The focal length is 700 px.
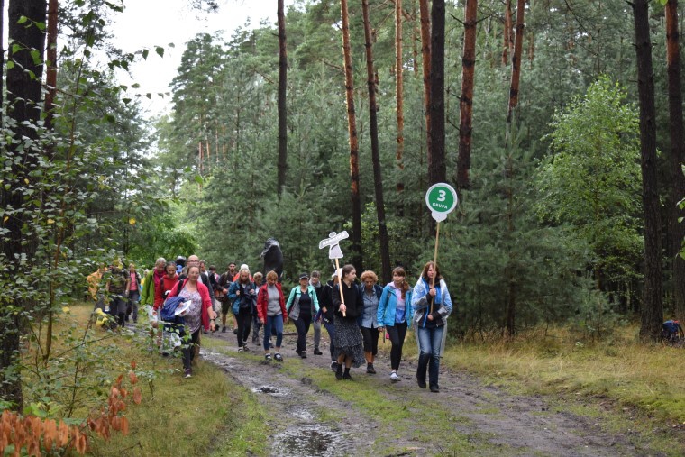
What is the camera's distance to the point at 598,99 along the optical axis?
21.1 m

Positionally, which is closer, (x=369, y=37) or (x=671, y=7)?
(x=671, y=7)

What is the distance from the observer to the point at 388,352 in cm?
1583

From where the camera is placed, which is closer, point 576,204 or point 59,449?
point 59,449

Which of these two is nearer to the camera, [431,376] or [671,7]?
[431,376]

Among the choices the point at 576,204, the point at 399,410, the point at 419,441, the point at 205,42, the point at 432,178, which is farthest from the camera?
the point at 205,42

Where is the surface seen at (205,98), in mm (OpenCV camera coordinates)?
(-10297, -9787, 52750)

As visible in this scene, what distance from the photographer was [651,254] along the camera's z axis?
14.0 meters

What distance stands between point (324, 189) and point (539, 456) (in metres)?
18.4

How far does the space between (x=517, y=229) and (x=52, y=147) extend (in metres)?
9.78

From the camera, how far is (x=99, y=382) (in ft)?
20.7

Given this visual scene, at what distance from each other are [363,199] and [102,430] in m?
23.3

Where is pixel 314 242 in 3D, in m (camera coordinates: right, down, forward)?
(-0.95, 0.45, 23.47)

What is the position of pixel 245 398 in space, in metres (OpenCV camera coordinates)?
(-1.42, 2.49, 10.23)

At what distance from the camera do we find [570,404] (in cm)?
962

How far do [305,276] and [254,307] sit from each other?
1.63 meters

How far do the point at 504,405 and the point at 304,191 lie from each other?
48.8 feet

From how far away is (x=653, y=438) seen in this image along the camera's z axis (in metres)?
7.61

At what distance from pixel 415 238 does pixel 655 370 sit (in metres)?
14.2

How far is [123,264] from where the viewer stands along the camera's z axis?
6.49 m

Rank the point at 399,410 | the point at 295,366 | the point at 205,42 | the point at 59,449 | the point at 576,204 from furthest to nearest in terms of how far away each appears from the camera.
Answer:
the point at 205,42
the point at 576,204
the point at 295,366
the point at 399,410
the point at 59,449

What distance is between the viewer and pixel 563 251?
14242 mm

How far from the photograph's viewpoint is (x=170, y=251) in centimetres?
4809
